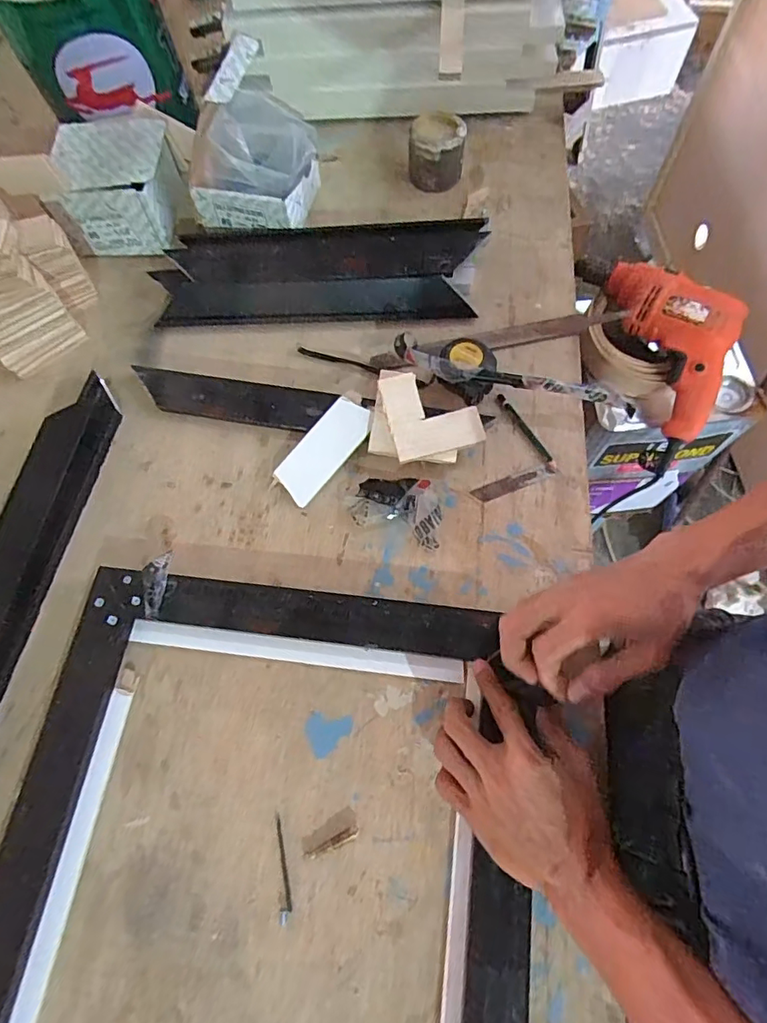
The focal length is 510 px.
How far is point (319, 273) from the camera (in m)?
0.601
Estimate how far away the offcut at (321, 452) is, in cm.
54.2
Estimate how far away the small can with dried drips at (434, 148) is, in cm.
68.5
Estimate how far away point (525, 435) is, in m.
0.550
